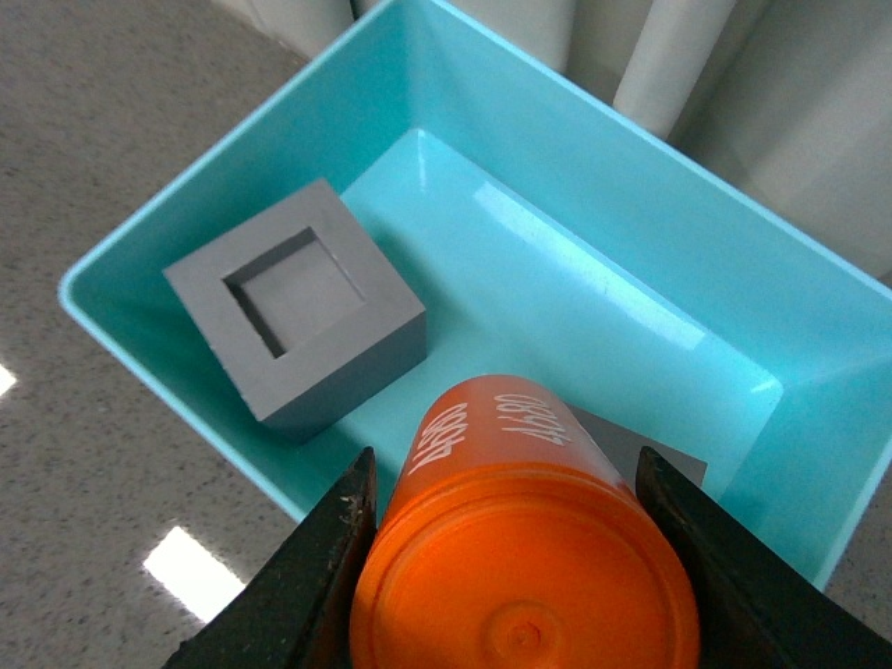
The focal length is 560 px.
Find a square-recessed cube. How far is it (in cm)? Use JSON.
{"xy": [311, 321], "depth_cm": 26.7}
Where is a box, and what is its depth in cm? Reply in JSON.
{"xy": [580, 261], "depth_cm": 35.7}
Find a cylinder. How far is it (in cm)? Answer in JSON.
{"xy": [519, 558], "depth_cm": 7.0}
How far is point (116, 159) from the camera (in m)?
0.38
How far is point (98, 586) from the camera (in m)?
0.29
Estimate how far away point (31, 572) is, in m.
0.29
